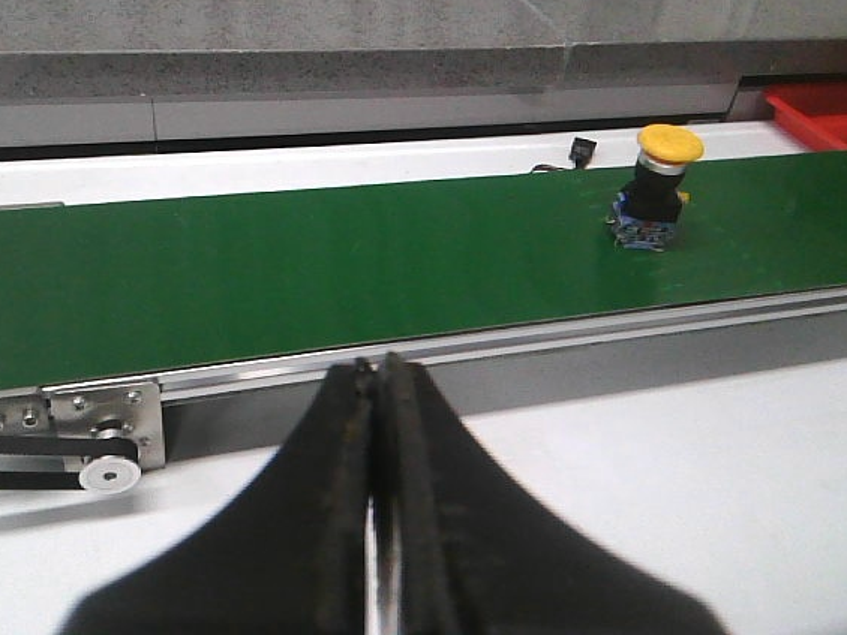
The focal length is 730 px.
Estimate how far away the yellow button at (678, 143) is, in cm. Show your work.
True span ≈ 3.7 cm
Edge pixels: (640, 143), (702, 143)
Apparent span = 702 - 640 = 62 px
Depth = focal length · true span / apparent span = 730 · 3.7 / 62 = 43.6 cm
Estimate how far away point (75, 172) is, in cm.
61.5
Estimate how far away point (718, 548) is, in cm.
38.7
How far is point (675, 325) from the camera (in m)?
0.440
